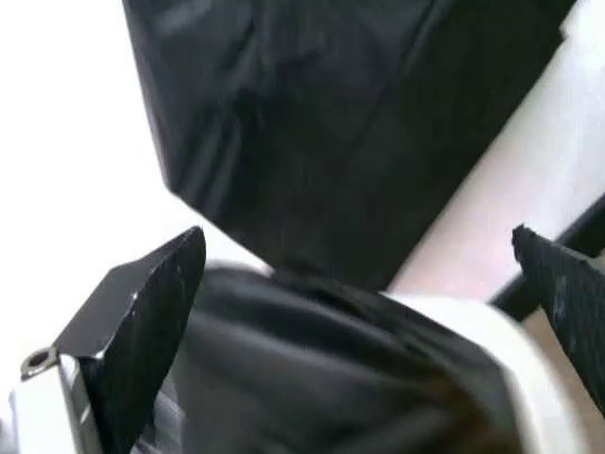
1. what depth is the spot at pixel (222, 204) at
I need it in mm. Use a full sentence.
From the viewpoint of this photo, the spot at pixel (222, 204) is 381 mm away.
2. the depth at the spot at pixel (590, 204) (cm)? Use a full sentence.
The z-distance from the camera to the spot at pixel (590, 204) is 40.9 cm.
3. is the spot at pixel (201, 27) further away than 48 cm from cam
No.
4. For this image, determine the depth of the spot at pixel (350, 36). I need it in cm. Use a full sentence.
Along the camera's viewing axis, the spot at pixel (350, 36) is 30.4 cm out.
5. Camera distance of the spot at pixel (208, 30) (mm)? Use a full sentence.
The camera sees the spot at pixel (208, 30) at a depth of 313 mm.
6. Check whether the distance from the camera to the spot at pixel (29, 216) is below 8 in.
No.
